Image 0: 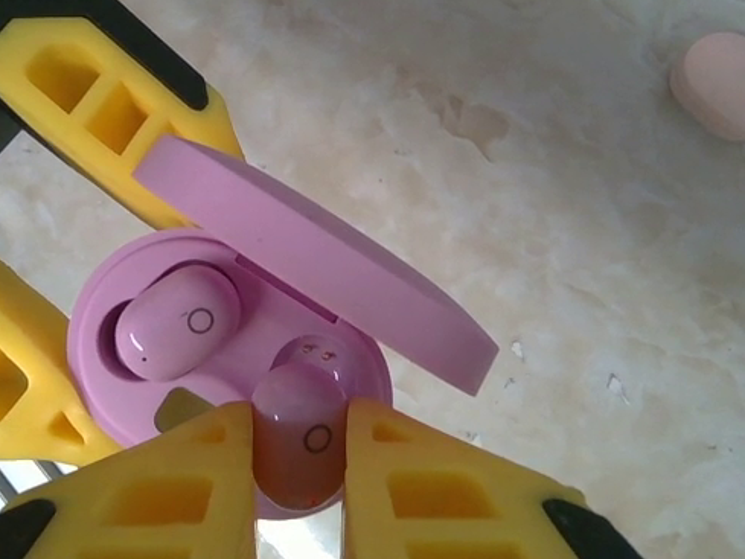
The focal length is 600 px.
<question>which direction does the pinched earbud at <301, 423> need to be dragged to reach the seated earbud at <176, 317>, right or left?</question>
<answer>Left</answer>
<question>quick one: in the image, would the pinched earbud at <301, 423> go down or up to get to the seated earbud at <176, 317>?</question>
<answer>Up</answer>
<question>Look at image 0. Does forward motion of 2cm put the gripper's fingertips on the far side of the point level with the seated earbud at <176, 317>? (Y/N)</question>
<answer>Y</answer>
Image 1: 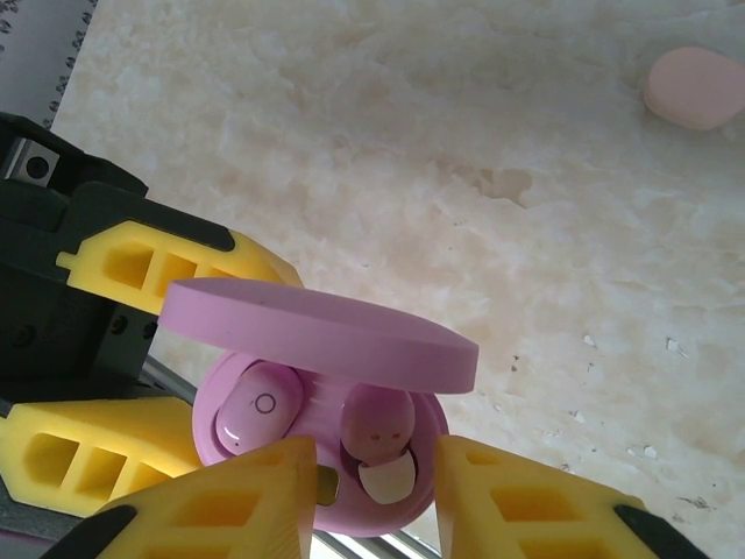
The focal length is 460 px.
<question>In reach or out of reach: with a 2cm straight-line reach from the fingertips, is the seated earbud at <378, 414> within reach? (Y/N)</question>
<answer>Y</answer>
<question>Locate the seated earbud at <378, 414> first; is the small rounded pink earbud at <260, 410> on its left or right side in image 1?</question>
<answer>Left</answer>
